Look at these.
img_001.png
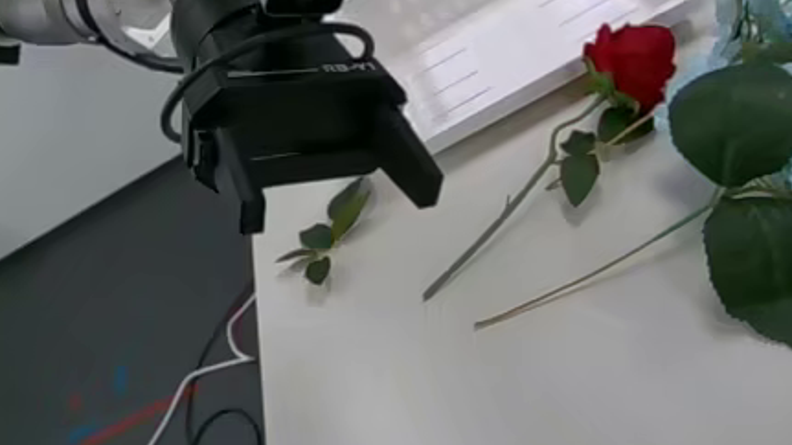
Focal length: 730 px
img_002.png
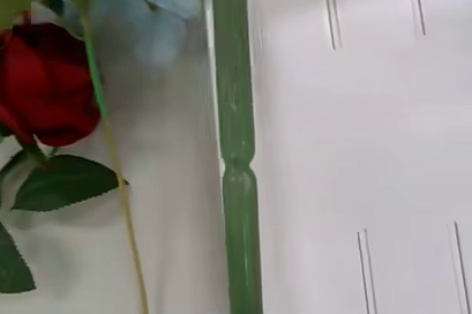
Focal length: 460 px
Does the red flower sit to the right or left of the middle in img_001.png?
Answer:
Right.
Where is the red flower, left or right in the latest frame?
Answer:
Left.
